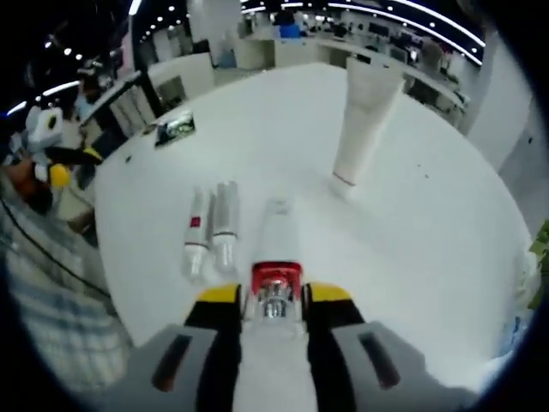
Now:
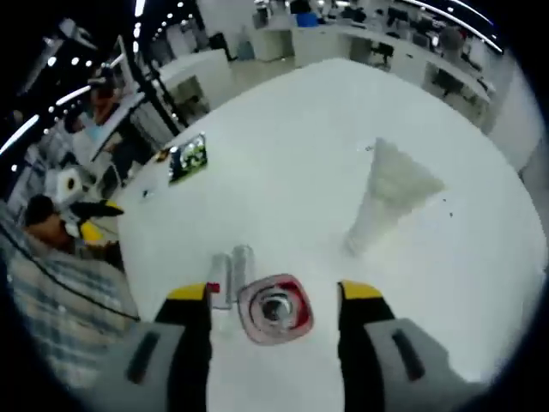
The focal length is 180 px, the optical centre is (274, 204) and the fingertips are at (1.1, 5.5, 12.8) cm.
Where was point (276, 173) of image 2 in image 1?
[259, 135]
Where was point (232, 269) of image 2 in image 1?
[214, 201]
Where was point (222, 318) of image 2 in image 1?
[200, 256]
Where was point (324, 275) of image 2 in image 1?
[309, 210]
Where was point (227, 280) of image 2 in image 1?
[209, 213]
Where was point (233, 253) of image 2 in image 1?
[217, 188]
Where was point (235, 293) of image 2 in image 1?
[217, 226]
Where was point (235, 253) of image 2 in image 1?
[218, 188]
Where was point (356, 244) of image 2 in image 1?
[338, 185]
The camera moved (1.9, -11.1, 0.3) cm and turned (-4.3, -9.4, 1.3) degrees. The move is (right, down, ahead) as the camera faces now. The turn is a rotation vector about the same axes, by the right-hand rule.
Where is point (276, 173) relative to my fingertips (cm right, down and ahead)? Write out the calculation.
In image 1: (259, 135)
Lens distortion: too large to triangulate
Depth ~ 33.7 cm
Right of the camera = (x - centre x) * depth / focal length = (276 - 274) * 33.7 / 180 = 0.4 cm
Down from the camera = (y - centre y) * depth / focal length = (173 - 204) * 33.7 / 180 = -5.8 cm
From the fingertips = (right, down, depth) - fingertips = (0.4, -5.8, 33.7) - (1.1, 5.5, 12.8) = (-0.7, -11.3, 20.9) cm
Would closing now pinch that exact spot? no
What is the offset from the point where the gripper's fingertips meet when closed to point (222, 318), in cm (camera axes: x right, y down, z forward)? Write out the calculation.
In image 1: (200, 256)
Lens distortion: too large to triangulate
Depth ~ 20.5 cm
Right of the camera ~ -7.2 cm
Down from the camera ~ 15.9 cm
From the fingertips = (right, down, depth) - fingertips = (-7.2, 15.9, 20.5) - (1.1, 5.5, 12.8) = (-8.3, 10.4, 7.7) cm
Would closing now pinch that exact spot? no
